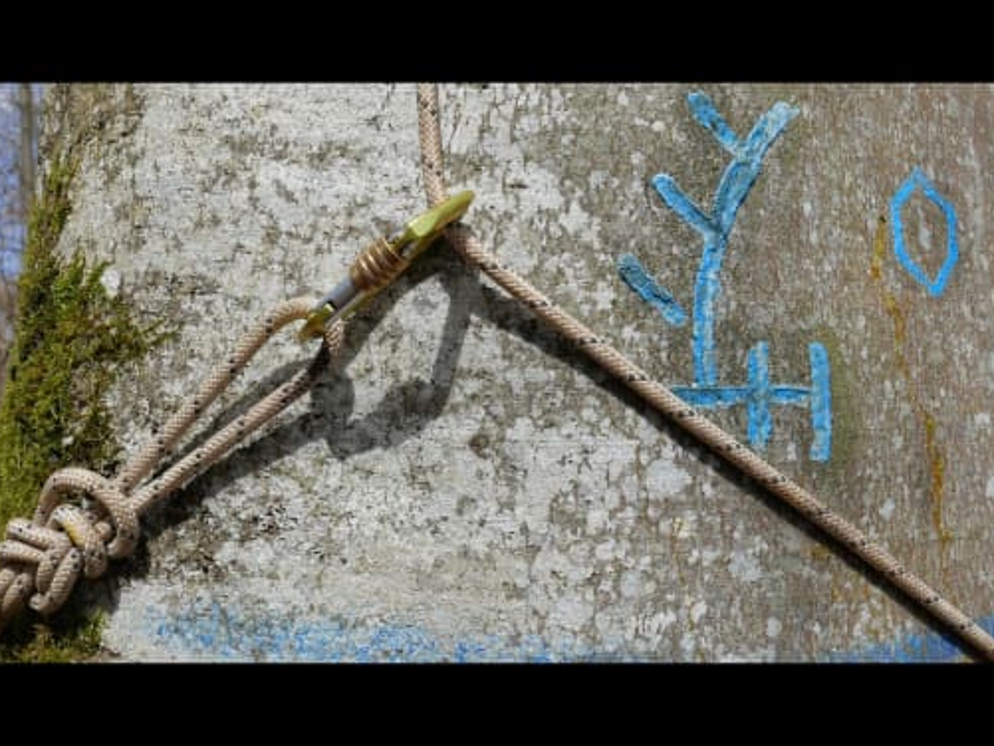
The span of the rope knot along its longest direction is 3.4 inches.
